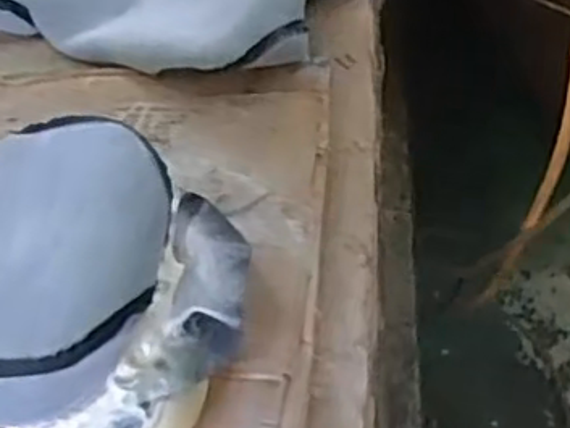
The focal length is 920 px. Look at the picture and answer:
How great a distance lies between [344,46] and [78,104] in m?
0.246

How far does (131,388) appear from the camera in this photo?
0.624m

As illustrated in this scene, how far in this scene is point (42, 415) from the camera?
619mm

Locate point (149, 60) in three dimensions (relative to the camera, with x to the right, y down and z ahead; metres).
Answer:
(-0.118, -0.136, 0.827)

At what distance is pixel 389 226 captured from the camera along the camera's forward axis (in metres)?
1.398

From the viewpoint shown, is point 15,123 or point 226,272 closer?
point 226,272

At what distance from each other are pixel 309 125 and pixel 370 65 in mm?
121

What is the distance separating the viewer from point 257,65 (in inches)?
31.21

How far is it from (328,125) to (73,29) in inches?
11.67

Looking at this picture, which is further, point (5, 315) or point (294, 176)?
point (294, 176)

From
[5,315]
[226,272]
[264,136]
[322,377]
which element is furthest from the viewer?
[264,136]

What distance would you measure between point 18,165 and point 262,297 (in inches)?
7.93

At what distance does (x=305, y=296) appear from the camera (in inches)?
28.21

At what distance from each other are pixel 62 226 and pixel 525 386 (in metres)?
0.991

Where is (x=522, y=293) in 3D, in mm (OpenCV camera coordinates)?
(386, 130, 1478)

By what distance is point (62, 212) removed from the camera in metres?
0.611

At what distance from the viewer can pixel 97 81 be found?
0.860 metres

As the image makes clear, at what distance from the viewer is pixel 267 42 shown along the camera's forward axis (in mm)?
768

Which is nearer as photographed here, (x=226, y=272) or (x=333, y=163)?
(x=226, y=272)

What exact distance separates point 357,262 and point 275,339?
0.096 meters

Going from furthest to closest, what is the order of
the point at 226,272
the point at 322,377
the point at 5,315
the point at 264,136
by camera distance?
the point at 264,136
the point at 322,377
the point at 226,272
the point at 5,315

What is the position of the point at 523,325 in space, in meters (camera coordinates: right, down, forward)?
(0.382, 0.179, 1.454)

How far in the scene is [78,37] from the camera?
91.3 cm
